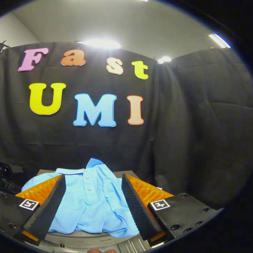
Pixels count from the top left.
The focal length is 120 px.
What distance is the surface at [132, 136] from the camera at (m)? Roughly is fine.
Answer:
1.05 m.
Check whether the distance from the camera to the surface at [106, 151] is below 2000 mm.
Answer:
Yes.
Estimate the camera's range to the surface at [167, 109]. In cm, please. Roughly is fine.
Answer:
106 cm.
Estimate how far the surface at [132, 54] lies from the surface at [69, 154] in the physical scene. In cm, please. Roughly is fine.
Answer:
138 cm.
